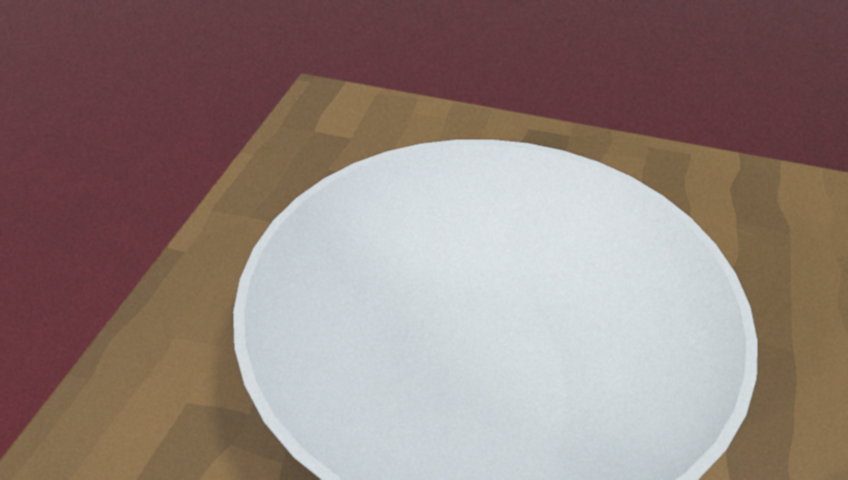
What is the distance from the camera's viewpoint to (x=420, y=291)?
280 millimetres

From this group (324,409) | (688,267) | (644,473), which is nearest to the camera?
(644,473)

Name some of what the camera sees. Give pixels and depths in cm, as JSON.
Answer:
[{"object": "bowl", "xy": [493, 322], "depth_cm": 27.0}]

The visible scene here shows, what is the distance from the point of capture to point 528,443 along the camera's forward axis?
0.236 metres

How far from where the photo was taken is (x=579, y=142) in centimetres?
35.3

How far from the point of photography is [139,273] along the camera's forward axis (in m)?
1.362

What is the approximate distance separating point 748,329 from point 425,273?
113 millimetres

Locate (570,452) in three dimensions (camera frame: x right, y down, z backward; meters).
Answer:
(0.045, 0.065, -0.233)

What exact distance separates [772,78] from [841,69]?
0.190 metres

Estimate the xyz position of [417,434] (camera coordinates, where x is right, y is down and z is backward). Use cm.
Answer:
(-0.2, 6.0, -23.7)

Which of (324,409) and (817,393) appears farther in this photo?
(817,393)

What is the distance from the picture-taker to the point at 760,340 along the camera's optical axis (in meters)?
0.271

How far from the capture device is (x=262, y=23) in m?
2.011

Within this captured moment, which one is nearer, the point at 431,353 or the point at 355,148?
the point at 431,353

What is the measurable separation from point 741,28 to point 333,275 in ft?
6.701

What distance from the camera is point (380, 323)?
26.9cm

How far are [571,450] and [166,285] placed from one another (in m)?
0.157

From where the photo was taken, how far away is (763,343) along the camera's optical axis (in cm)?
27.0
